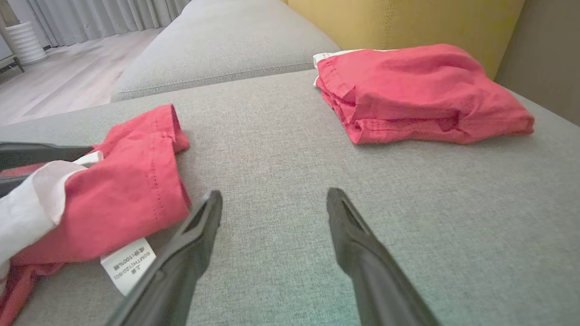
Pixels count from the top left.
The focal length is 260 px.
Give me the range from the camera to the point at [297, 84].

approx. 13.8 in

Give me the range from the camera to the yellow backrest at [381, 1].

approx. 20.1 in

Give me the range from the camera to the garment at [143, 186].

approx. 5.9 in

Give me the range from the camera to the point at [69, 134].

approx. 11.1 in

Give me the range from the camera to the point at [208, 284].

approx. 5.5 in

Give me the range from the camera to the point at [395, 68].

approx. 10.5 in

